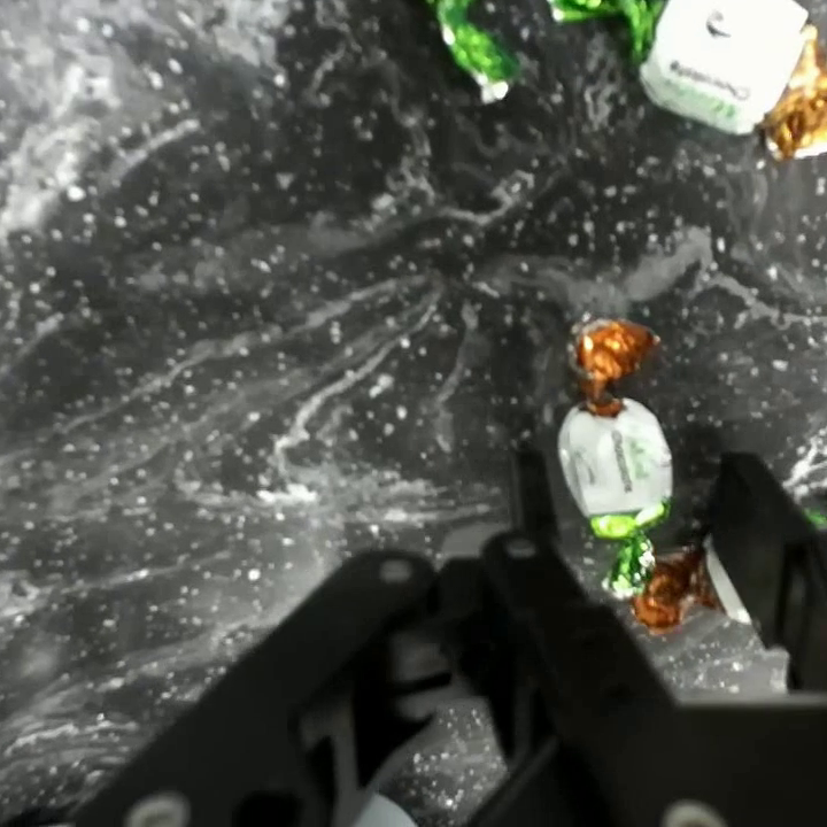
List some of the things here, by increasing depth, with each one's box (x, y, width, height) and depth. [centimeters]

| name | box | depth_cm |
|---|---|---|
| wrapped candy | [428, 0, 91, 102] | 13.0 |
| wrapped candy | [558, 319, 115, 279] | 16.4 |

